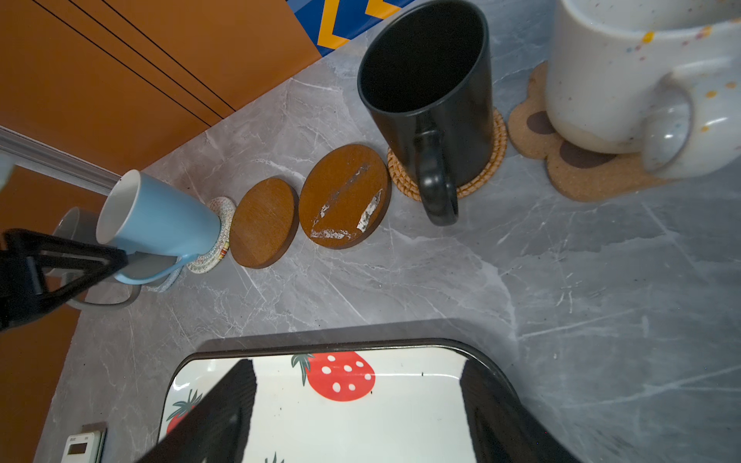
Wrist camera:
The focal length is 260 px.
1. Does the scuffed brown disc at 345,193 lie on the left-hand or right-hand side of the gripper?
left
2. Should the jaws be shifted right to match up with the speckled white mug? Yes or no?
Yes.
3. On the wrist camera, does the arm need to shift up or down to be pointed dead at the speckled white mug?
up
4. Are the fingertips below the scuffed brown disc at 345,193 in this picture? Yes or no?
Yes.
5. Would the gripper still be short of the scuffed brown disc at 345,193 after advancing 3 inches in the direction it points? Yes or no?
Yes.
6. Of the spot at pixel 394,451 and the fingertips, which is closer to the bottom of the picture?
The spot at pixel 394,451.
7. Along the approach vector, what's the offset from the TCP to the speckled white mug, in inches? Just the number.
2.6
